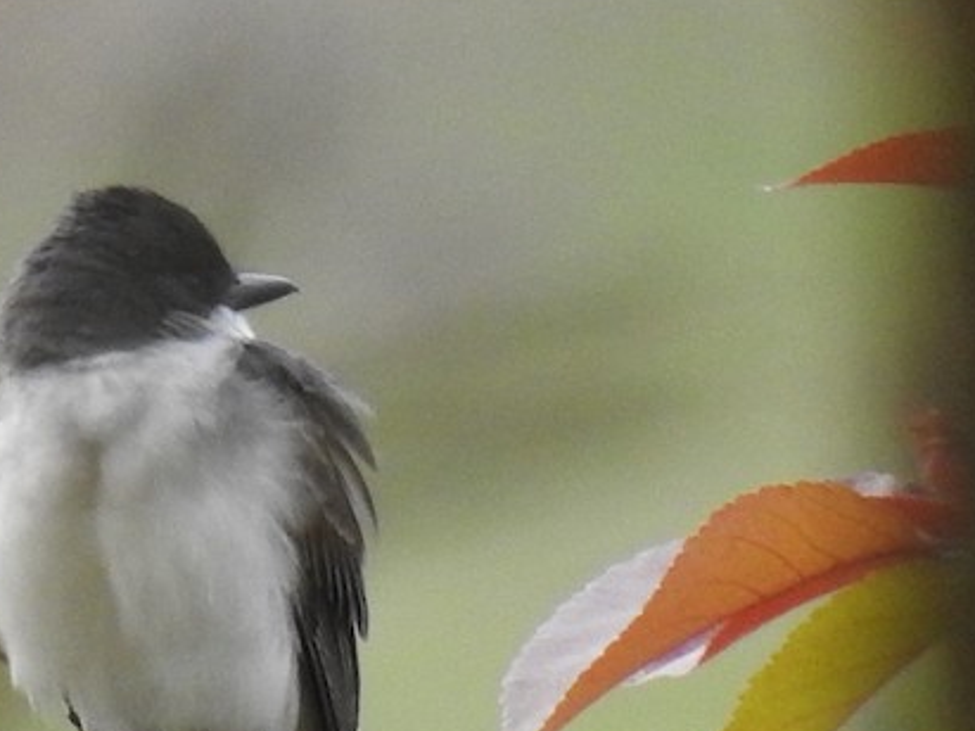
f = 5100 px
Q: Distance of the green leaf seen at (x=812, y=701) from the lens?
A: 94.0 cm
Q: wondering how long the red leaf seen at (x=705, y=599) is
A: 8.7 cm
Q: Need depth of the red leaf seen at (x=705, y=599) from the camera.
A: 96.7 cm
